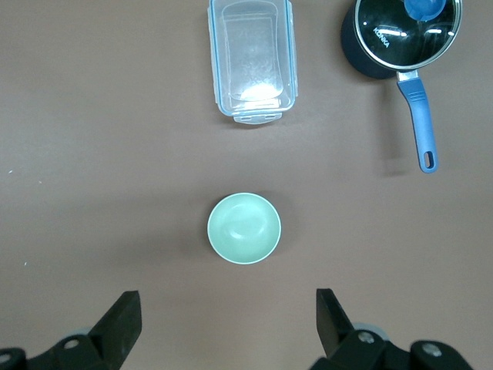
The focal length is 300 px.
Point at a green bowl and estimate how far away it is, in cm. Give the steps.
Position in the image: (243, 227)
Opposite edges: (207, 228), (280, 228)
Size in the image = 280 - 207 = 73 px
Physical size ~ 13.8 cm
Distance from the camera = focal length * physical size / size in the image = 300 * 13.8 / 73 = 56.7 cm
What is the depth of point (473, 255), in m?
0.609
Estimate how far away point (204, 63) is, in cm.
55.3
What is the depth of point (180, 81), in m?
0.556
